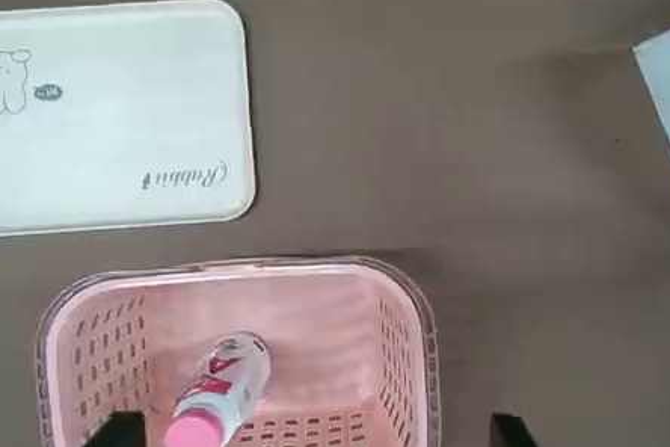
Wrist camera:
Quick one: is the cap leftward of the tool tip? True or false? -> True
Along the line the hand is pointing, how far ahead of the fingertips does the pink basket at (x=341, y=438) lie? -> The gripper's remaining advance to be level with the pink basket is 0.372m.
what is distance of the cap to the camera -> Seen from the camera, the cap lies at a depth of 0.407m.
